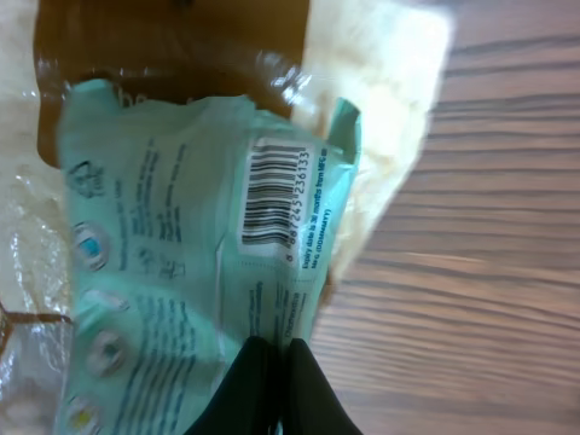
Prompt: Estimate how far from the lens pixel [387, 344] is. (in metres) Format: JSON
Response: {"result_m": 0.168}

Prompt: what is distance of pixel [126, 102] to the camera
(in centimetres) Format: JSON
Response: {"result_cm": 11.8}

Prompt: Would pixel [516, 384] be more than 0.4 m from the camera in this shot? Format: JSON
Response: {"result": false}

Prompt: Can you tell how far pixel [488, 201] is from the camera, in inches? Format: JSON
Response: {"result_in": 5.6}

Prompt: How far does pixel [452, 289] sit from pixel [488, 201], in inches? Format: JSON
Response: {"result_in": 1.5}

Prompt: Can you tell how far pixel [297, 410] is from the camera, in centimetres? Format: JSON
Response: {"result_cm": 6.2}

